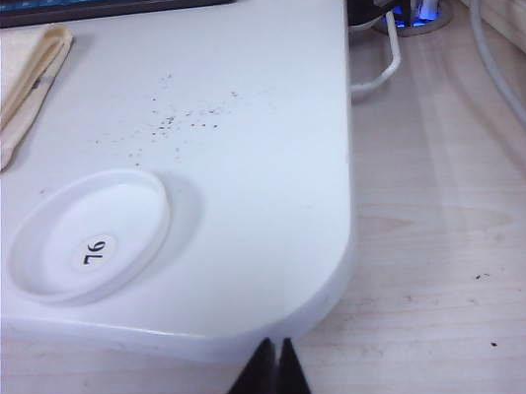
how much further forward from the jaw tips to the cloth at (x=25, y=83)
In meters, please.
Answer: 0.201
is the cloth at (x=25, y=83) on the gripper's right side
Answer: Nope
